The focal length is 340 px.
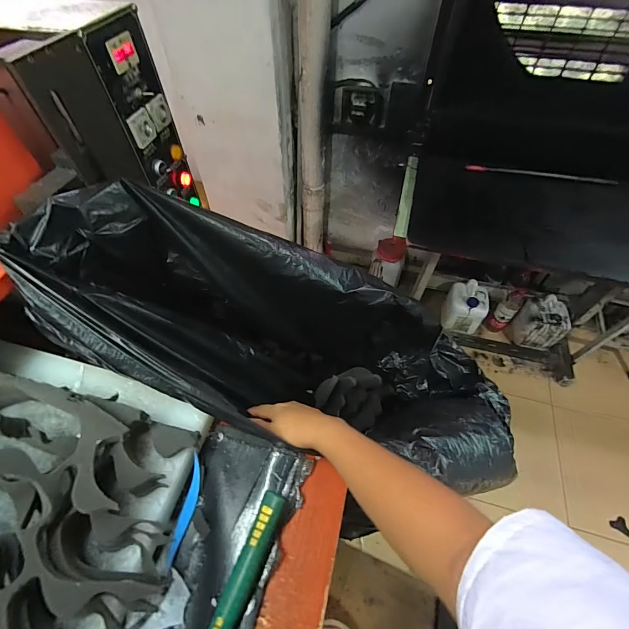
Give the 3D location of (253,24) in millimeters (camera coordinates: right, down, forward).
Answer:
(-189, -905, 1055)

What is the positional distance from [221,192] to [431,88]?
1024mm

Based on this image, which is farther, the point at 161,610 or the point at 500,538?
the point at 161,610

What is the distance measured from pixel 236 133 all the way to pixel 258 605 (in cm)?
150.7

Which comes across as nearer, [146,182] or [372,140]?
[146,182]

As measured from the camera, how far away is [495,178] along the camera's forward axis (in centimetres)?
131.1

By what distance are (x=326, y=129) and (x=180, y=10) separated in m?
0.624

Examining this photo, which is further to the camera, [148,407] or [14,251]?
[148,407]

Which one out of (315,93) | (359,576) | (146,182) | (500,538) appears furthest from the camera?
(315,93)

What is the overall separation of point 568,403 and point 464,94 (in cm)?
141.7

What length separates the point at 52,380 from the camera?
51.2 cm

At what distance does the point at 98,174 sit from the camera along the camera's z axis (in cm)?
54.0

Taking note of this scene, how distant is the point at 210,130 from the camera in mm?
1418

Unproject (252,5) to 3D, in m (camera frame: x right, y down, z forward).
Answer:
(-0.185, -0.925, 1.012)

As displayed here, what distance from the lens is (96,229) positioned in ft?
1.565

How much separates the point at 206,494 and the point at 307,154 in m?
1.360

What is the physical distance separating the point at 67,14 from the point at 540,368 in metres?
2.004

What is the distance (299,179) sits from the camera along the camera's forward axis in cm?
160.9

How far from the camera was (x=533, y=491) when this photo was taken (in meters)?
1.469

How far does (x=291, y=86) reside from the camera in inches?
51.68

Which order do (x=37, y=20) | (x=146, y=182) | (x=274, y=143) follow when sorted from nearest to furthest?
(x=37, y=20) → (x=146, y=182) → (x=274, y=143)

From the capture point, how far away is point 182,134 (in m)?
1.449

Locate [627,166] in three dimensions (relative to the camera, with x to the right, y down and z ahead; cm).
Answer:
(105.1, -49.7, 113.5)
